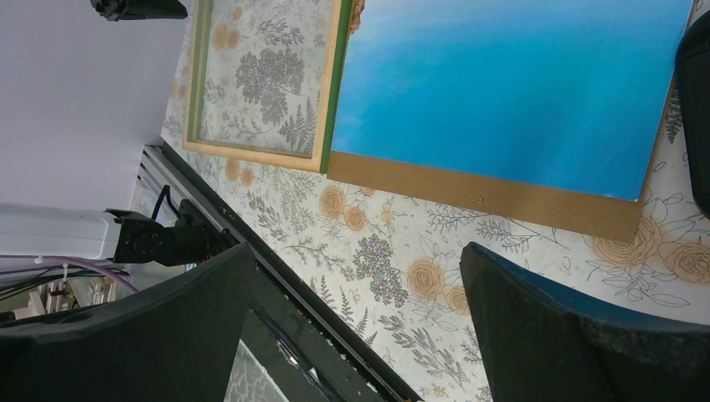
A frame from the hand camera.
depth check: the surface at <201, 131> vs the surface at <228, 297>, which is farther
Tell me briefly.
Answer:
I'd go with the surface at <201, 131>.
Depth to the surface at <473, 68>, please. In centimetres, please. No need to be exact. Tell me briefly.
Answer:
About 33 centimetres.
What's the z-distance of the surface at <300, 195> from the camera in centimetres? No need to be exact. Tell me briefly.
Answer:
Looks like 47 centimetres.
checking depth order, the surface at <659, 289> or the surface at <124, 144> nearer the camera? Tell me briefly.
Answer:
The surface at <659, 289>, I think.
What distance is the surface at <73, 175> from the camera at in centimetres? No need to be exact. Tell me briefly.
Answer:
Roughly 69 centimetres from the viewpoint.
need distance the surface at <300, 195> to the surface at <659, 289>
In centimetres, please. No need to be exact. Tell me briefly.
Answer:
I'd say 37 centimetres.
How distant is the surface at <201, 131> from the surface at <228, 297> in centimetres? No need to be exact. Tell me briefly.
Answer:
It's about 57 centimetres.
